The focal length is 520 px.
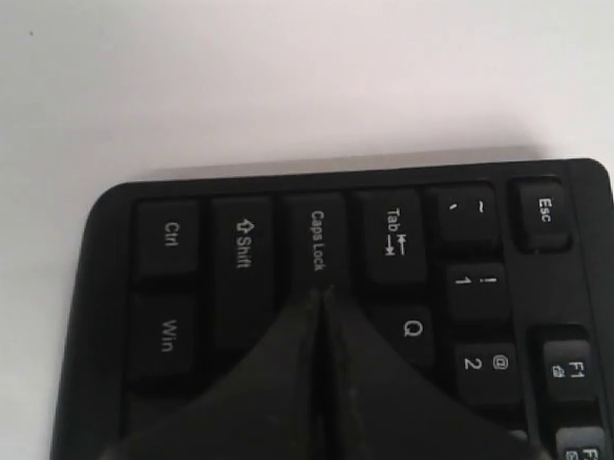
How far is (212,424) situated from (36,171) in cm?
11.7

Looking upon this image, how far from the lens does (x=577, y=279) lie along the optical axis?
126 mm

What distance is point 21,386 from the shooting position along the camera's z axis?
140mm

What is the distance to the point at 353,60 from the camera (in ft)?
0.515

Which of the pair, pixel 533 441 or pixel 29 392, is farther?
pixel 29 392

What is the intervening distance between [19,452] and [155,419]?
0.044 metres

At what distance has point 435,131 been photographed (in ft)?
0.499

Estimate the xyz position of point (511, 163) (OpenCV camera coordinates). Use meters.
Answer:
(0.053, -0.017, 0.133)

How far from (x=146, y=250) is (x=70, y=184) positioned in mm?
39

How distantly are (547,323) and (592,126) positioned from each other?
0.216 feet

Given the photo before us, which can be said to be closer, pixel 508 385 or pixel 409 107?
pixel 508 385

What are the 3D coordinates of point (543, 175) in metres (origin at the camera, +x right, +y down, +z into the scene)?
(0.060, -0.014, 0.131)

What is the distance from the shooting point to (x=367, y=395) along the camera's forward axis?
72 mm

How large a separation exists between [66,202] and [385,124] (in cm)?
9.5

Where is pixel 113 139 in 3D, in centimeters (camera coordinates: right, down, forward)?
(-5.7, -2.7, 15.3)

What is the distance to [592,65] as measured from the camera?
0.510 ft

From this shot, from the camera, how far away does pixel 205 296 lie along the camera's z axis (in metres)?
0.127

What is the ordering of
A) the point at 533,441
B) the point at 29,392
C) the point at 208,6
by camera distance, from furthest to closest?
the point at 208,6, the point at 29,392, the point at 533,441

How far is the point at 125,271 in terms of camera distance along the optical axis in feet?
0.432

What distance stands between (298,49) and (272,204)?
57mm

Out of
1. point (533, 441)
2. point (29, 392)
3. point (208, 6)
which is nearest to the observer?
point (533, 441)

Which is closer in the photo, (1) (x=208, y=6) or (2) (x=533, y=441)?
(2) (x=533, y=441)

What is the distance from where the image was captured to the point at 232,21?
0.526 ft
